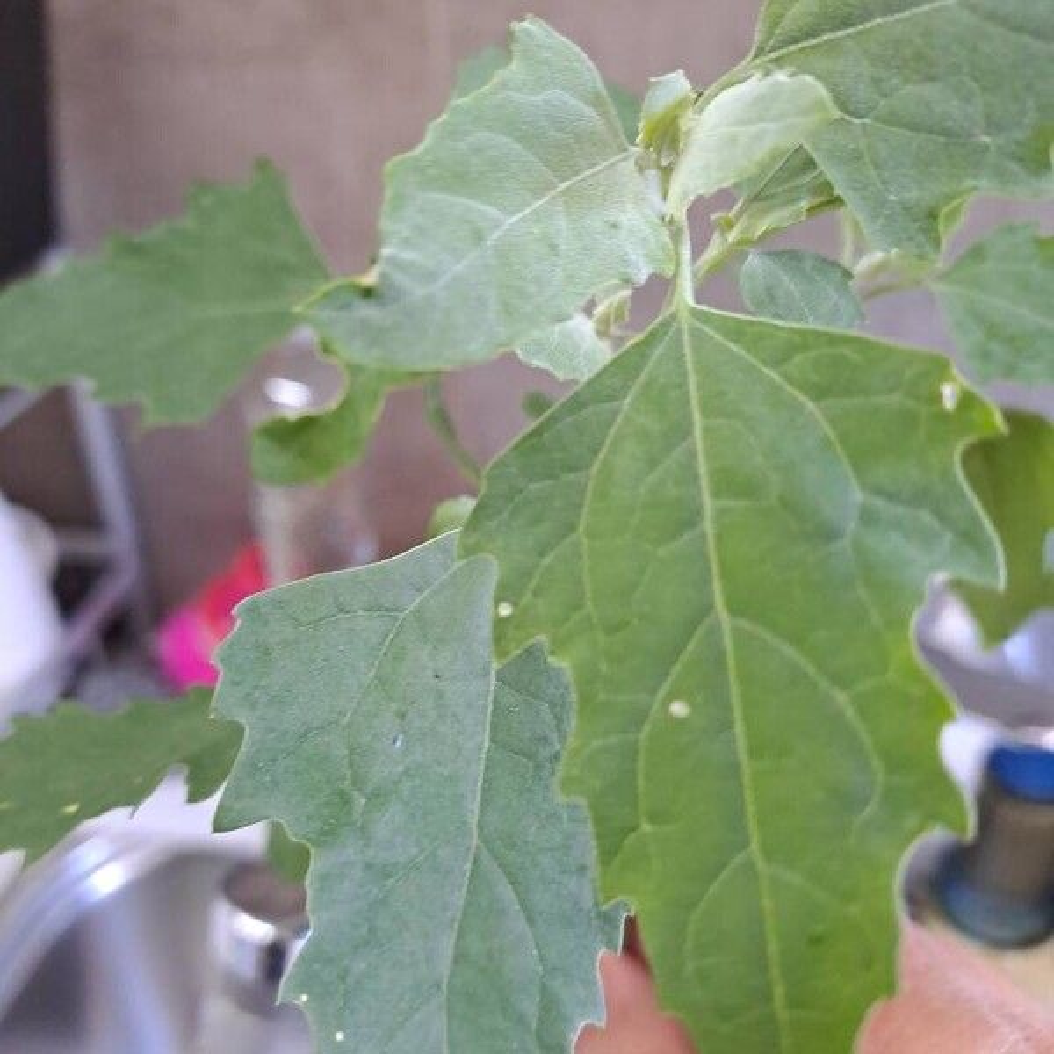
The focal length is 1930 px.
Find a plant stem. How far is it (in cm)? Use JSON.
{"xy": [448, 431], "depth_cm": 30.7}
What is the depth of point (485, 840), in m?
0.24
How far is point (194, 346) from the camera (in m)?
0.34
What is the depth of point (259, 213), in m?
0.34
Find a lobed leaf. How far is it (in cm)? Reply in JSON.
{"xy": [417, 808], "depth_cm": 23.8}
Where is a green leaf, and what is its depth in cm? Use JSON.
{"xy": [501, 220], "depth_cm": 20.4}
